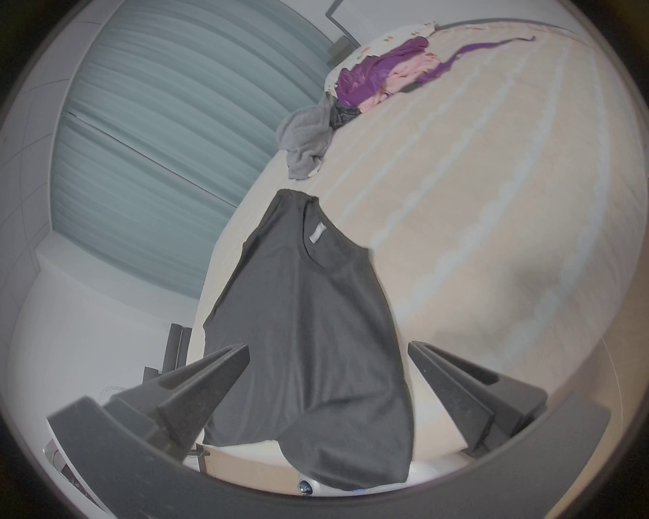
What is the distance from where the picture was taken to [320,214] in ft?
0.933

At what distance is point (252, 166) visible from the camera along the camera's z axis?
4.511ft

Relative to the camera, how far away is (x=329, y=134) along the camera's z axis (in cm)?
42.0

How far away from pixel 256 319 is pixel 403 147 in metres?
0.373

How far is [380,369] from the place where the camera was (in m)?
0.120

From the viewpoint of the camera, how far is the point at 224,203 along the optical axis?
151.1cm

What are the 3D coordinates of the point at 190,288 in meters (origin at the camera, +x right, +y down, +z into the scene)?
(-1.861, 0.403, 2.073)

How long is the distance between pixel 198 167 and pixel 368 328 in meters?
1.789

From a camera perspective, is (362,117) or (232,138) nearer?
(362,117)

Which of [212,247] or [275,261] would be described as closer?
[275,261]

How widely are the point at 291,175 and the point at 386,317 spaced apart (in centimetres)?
41.0

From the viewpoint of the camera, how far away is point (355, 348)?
14.6 cm

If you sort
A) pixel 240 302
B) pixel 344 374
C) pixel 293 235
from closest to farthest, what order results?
pixel 344 374 < pixel 293 235 < pixel 240 302

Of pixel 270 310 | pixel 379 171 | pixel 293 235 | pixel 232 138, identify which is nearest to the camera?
pixel 379 171

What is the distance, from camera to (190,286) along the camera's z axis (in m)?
2.051

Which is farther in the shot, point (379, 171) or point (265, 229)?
point (265, 229)

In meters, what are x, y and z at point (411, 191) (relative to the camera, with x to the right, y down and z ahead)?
(0.099, -0.075, 0.176)

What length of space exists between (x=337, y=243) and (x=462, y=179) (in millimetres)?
160

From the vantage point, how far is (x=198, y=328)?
2.329 ft

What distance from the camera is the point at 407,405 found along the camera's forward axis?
9.7 centimetres

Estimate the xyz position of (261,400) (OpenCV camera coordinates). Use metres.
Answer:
(-0.089, 0.202, 0.201)

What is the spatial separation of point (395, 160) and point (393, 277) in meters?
0.168

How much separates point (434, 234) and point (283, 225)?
0.953 feet
